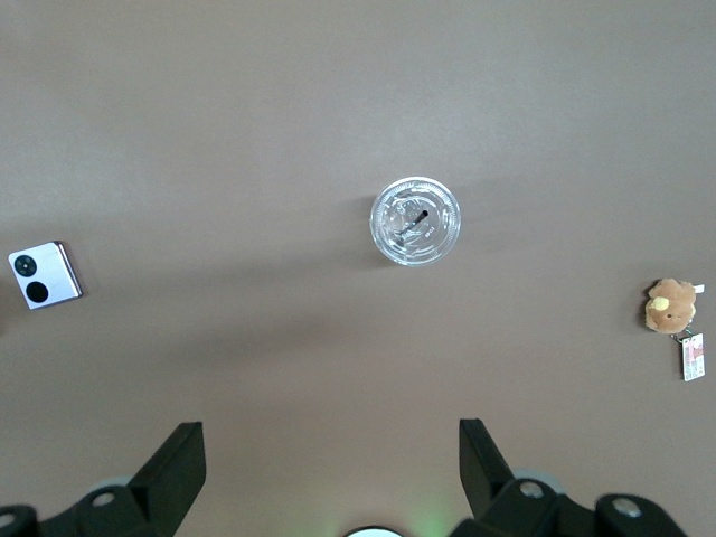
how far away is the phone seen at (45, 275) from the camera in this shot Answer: ~61.1 cm
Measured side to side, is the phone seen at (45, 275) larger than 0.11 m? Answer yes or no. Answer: no
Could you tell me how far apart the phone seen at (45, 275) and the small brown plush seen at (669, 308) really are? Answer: ~88.0 cm
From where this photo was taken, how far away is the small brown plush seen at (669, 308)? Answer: ~59.7 cm
